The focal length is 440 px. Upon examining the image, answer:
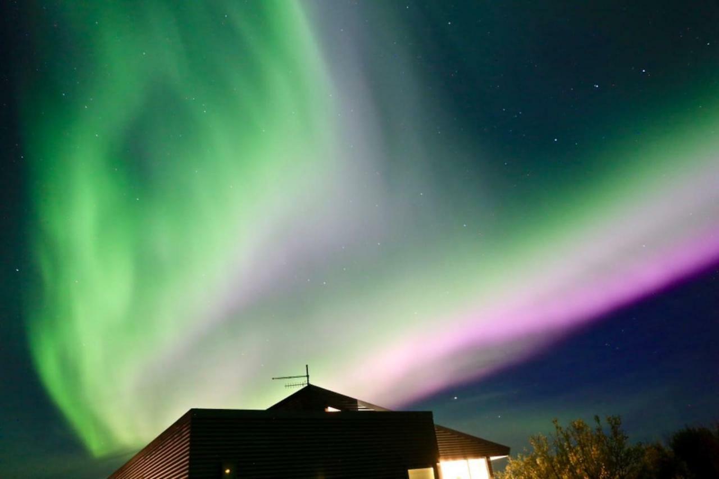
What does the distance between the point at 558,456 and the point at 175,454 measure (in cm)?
1390

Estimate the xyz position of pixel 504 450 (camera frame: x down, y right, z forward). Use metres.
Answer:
(11.04, 7.58, 22.89)

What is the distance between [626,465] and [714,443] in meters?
18.9

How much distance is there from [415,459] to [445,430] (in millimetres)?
4182

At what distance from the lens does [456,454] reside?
20.8 meters

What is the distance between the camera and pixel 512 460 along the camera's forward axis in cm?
1853

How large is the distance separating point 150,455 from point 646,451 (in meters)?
18.6

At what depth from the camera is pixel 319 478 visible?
1498 centimetres

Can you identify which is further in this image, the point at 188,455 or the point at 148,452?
the point at 148,452

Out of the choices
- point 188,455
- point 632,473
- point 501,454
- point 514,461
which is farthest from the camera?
point 501,454

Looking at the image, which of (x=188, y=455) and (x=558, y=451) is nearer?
(x=188, y=455)

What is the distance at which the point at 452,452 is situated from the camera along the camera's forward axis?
2070 cm

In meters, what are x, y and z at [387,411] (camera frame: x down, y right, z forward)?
(6.99, 1.15, 17.70)

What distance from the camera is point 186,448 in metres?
13.2

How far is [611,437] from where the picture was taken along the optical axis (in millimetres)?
15836

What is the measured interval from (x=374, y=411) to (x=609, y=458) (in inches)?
337

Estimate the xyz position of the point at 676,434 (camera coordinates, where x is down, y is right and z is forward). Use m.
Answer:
(13.45, 21.89, 30.14)

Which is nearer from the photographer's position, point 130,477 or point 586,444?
point 586,444

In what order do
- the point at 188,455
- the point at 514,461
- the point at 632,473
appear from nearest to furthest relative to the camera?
1. the point at 188,455
2. the point at 632,473
3. the point at 514,461

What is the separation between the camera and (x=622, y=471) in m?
15.4

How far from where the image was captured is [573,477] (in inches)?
625

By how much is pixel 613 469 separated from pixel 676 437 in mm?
19895

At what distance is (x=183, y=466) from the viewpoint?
13211mm
